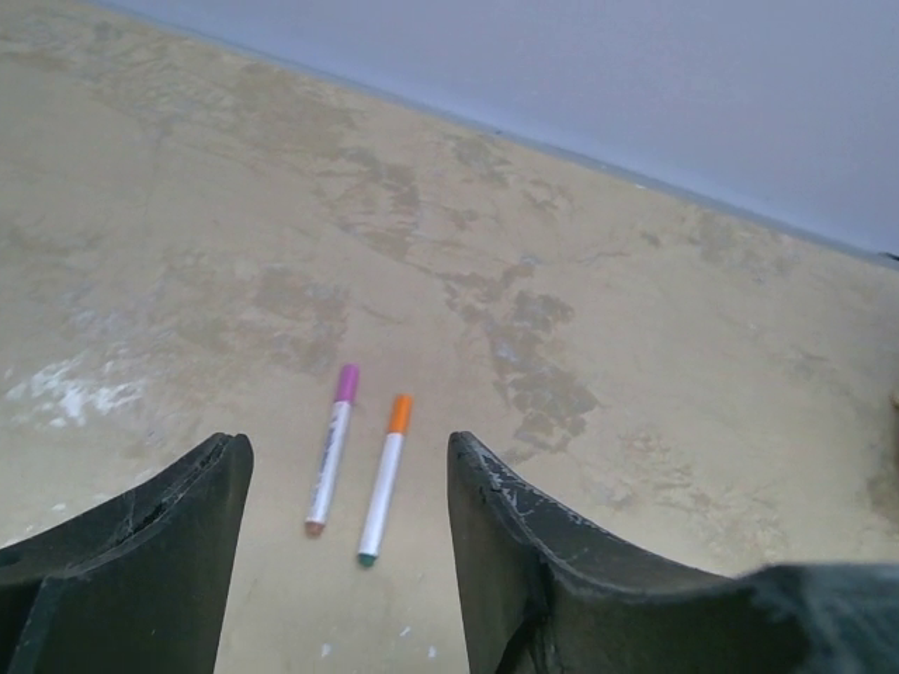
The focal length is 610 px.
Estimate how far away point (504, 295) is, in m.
0.529
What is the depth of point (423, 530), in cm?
42.2
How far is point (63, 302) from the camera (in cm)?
40.8
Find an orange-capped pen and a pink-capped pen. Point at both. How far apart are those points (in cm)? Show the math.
Orange-capped pen: pixel (384, 480), depth ≈ 42.2 cm
Pink-capped pen: pixel (330, 450), depth ≈ 41.8 cm
Gap in the image plane ≈ 4.3 cm
Depth gap = 42.2 - 41.8 = 0.4 cm
Distance = √(gap in the image plane² + depth gap²) = √(4.3² + 0.4²) = 4.3 cm
